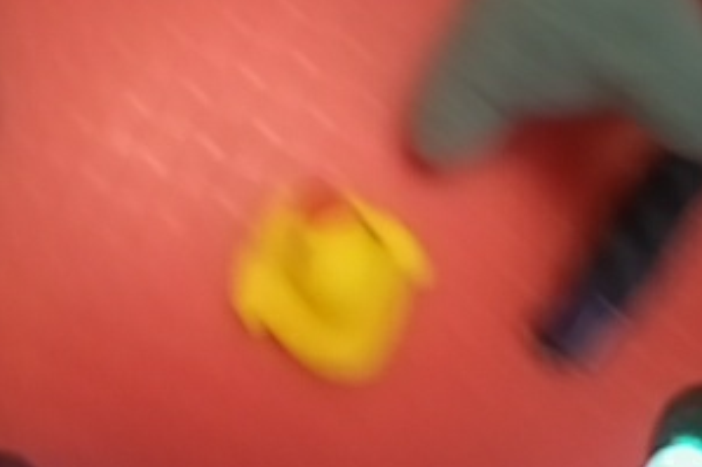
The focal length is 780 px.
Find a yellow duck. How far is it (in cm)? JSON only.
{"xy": [329, 278], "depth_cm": 13.4}
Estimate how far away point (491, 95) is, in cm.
13.9
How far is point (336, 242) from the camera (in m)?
0.134
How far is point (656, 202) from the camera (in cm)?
15.7
